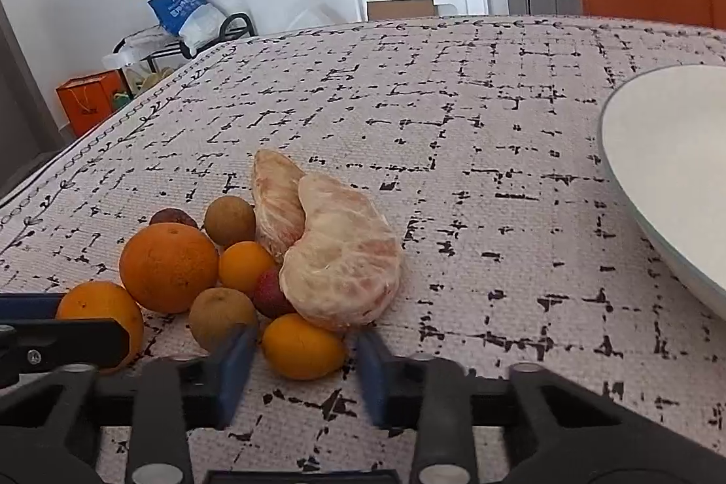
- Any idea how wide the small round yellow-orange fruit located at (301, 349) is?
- 28 mm
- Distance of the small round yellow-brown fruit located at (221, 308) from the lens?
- 174 mm
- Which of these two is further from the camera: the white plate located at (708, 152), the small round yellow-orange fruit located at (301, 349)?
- the white plate
